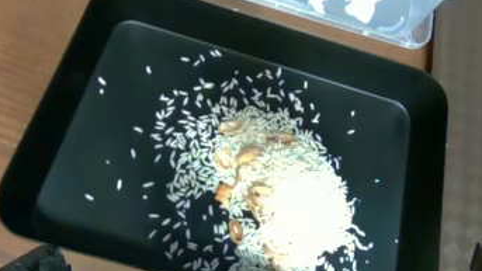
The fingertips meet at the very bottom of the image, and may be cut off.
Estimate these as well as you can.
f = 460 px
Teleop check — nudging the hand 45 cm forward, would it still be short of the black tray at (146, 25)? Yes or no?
no
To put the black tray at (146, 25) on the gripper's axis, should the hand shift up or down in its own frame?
down
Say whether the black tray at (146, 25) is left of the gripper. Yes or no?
yes
